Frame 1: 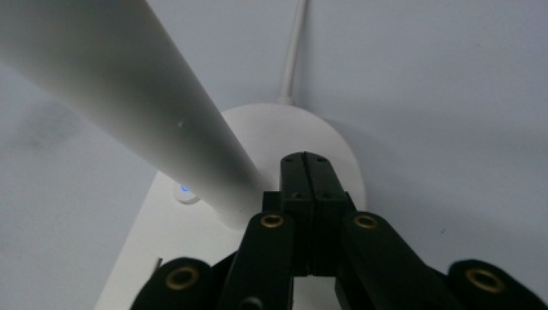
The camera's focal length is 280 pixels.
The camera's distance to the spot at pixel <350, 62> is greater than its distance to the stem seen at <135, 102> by 13 centimeters.
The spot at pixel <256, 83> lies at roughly 19 centimeters from the camera.
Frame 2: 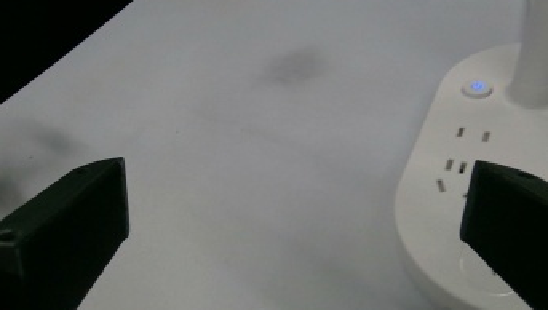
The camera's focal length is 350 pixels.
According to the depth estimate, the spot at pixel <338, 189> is 24 centimeters from the camera.
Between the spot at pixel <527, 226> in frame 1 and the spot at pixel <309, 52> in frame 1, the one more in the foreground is the spot at pixel <527, 226> in frame 1.
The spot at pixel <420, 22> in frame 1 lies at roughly 18 centimeters from the camera.
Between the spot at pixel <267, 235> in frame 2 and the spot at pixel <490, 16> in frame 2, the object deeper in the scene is the spot at pixel <490, 16> in frame 2.
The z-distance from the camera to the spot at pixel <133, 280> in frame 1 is 12 centimeters.
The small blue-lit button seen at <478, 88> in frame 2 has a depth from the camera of 21 centimeters.
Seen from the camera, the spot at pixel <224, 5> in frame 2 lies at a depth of 46 centimeters.
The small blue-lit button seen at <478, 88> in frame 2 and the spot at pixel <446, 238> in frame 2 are 10 centimeters apart.
